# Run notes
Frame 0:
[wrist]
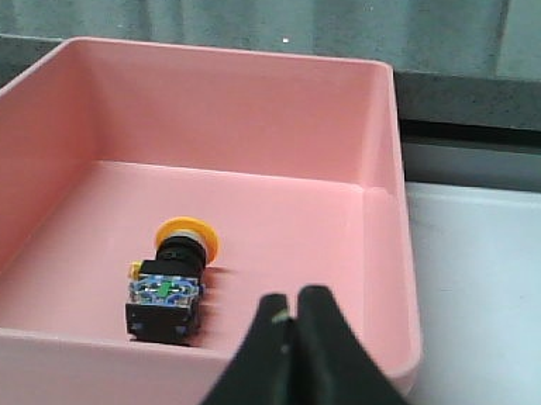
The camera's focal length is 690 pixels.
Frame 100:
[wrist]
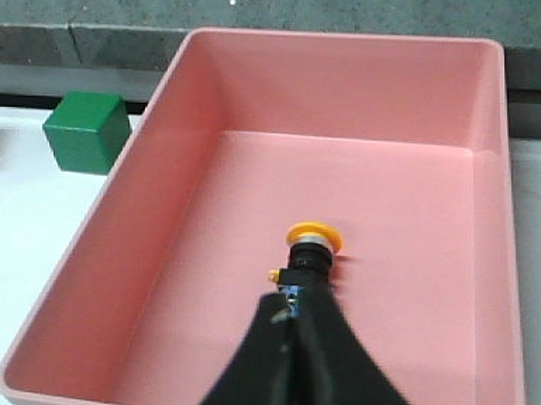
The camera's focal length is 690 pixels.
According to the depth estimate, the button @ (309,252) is four hundred fifty-six millimetres from the camera.
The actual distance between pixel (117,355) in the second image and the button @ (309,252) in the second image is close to one hundred thirty-six millimetres.
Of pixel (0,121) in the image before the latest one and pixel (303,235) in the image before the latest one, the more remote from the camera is pixel (303,235) in the image before the latest one.
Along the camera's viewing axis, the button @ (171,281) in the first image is three hundred seventy-three millimetres out.
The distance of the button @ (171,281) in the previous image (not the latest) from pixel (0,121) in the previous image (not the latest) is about one hundred forty-four millimetres.
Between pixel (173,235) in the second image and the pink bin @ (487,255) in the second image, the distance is two hundred twenty-two millimetres.
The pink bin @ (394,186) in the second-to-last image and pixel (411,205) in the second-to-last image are one hundred seventy-three millimetres apart.
